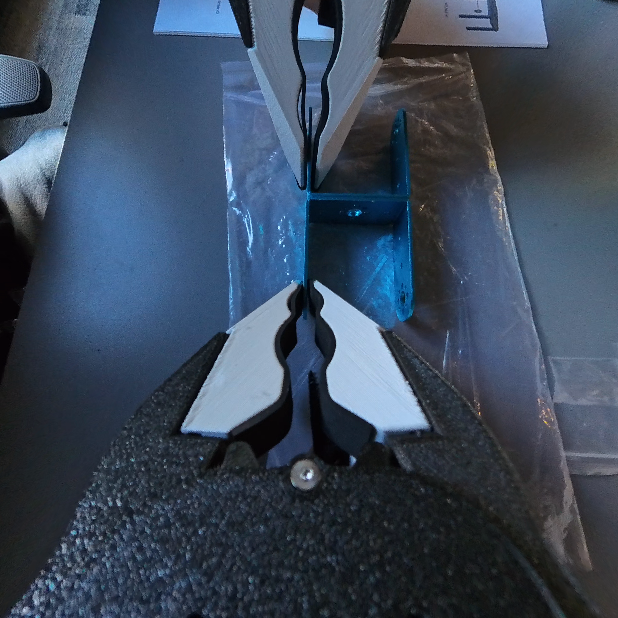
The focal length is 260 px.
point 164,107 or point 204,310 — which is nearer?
point 204,310

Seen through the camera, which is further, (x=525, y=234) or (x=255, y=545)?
(x=525, y=234)

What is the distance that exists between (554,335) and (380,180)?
138mm

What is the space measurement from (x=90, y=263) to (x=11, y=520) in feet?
0.460

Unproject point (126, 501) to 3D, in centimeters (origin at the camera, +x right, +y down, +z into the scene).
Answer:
(-3.6, 3.8, 5.1)

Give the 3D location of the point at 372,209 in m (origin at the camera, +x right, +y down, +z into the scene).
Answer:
(0.036, -0.057, 0.147)

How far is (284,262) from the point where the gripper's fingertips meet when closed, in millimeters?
20

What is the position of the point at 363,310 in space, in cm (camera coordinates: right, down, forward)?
(3.2, 0.1, 15.3)

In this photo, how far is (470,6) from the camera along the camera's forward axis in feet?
0.636

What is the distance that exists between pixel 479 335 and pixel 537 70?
0.198m

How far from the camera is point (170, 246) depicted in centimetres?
16.1

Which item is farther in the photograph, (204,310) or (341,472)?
(204,310)

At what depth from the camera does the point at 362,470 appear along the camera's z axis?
0.053 metres

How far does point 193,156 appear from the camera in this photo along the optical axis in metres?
0.172

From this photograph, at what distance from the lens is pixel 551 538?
0.129 m

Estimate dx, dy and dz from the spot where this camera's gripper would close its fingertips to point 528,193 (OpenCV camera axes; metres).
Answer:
(0.141, -0.059, 0.014)

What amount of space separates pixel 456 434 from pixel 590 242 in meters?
0.182

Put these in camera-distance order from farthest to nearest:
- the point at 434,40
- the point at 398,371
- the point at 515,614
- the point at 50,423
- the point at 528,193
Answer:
the point at 434,40
the point at 528,193
the point at 50,423
the point at 398,371
the point at 515,614

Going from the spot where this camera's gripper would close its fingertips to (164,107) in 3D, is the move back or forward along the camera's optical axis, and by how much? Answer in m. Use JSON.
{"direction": "forward", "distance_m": 0.027}

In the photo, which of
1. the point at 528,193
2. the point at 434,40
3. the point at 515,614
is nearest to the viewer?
the point at 515,614

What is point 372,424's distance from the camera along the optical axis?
6.5 centimetres

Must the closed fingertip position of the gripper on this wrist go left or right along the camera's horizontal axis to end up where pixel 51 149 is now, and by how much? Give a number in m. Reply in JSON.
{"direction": "left", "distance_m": 0.320}

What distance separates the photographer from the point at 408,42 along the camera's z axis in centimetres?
18.9

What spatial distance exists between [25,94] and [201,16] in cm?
30.2

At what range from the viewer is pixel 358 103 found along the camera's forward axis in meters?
0.130

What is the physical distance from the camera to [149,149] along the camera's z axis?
17.4cm

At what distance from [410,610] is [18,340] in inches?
8.56
